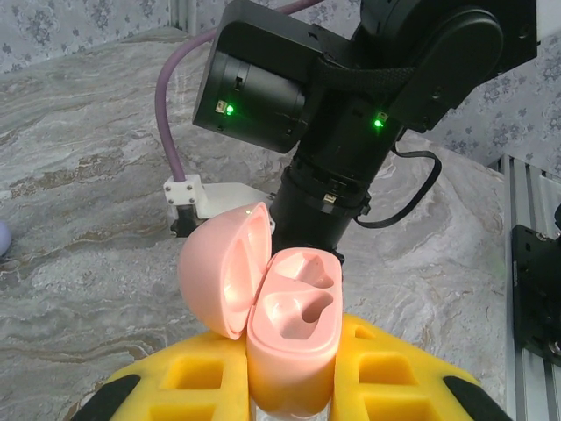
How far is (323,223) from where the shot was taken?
0.747ft

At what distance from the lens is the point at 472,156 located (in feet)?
2.201

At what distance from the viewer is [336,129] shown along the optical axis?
199mm

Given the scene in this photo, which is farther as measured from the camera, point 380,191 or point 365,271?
point 380,191

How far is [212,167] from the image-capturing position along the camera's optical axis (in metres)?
0.436

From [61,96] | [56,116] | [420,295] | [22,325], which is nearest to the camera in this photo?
[22,325]

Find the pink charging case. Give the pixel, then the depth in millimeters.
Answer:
(294, 329), 80 millimeters

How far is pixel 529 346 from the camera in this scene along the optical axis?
34.6 cm

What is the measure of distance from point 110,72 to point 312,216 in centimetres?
48.5

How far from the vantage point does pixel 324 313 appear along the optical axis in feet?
0.255

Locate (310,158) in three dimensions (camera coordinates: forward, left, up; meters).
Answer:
(0.214, -0.016, 0.033)

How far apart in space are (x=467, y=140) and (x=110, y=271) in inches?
25.44

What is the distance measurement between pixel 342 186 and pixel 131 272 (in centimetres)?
21.3

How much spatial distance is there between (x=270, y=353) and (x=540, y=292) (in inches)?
17.54

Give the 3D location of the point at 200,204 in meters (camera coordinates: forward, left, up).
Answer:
(0.229, 0.056, 0.004)

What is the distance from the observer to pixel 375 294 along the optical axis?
355 millimetres

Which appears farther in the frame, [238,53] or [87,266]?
[87,266]

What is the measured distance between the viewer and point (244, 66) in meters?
0.173
